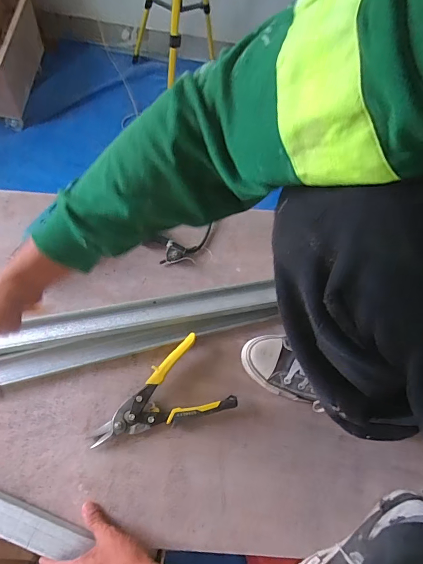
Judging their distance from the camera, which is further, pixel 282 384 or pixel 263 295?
pixel 263 295

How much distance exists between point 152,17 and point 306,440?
5.575 feet

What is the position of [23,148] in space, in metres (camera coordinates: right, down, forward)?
(-0.877, -0.593, 1.678)

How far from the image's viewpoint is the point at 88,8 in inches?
66.66

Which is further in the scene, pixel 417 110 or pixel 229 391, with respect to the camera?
pixel 229 391

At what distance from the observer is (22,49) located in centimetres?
151.2

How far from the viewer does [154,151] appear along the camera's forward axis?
1.020 ft

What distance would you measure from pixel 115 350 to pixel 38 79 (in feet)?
4.95

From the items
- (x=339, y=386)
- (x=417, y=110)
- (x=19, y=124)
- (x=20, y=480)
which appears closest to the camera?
(x=417, y=110)

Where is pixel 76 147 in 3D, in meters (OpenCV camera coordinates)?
(-0.672, -0.628, 1.809)

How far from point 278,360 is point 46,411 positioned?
1.258 feet

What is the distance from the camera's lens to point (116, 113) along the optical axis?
174.4cm

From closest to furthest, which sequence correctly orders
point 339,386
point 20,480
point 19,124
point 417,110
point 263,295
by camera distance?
point 417,110, point 339,386, point 20,480, point 263,295, point 19,124

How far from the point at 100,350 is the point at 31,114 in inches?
57.30

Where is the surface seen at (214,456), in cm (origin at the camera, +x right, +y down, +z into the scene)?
(0.4, 29.0, 55.2)

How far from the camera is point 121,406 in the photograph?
1.776ft

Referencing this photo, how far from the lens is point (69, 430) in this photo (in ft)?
1.71

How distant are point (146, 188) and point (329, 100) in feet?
0.52

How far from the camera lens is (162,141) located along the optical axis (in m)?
0.30

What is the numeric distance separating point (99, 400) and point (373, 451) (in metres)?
0.45

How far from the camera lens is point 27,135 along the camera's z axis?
1.66 metres

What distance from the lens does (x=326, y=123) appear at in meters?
0.23

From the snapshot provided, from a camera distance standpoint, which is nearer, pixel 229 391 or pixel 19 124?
pixel 229 391
